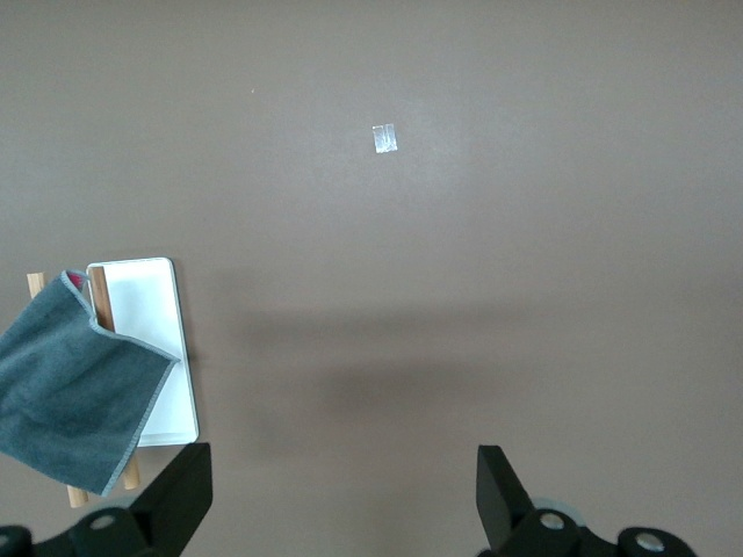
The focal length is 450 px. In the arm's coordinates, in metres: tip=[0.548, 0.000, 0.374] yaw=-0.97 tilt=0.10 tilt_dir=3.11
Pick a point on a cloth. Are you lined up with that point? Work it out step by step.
Cloth: pixel (81, 383)
Where the gripper would land: (385, 281)
Gap right in the image ~ -0.294 m
Gap up in the image ~ -0.076 m
Image right, in the arm's axes = (cos(yaw), sin(yaw)) = (cos(-0.97), sin(-0.97)) = (0.565, -0.825)
Image up, in the arm's axes = (-sin(yaw), cos(yaw)) = (0.825, 0.565)
Move = gap right * image right + gap up * image up = -0.294 * (0.565, -0.825) + (-0.076) * (0.825, 0.565) = (-0.229, 0.200) m
Goal = tip + move = (0.548, 0.000) + (-0.229, 0.200) = (0.319, 0.200) m
Distance to move = sqrt((-0.229)**2 + 0.200**2) = 0.304 m
Lined up (within 0.02 m)? 0.304 >= 0.02, so no
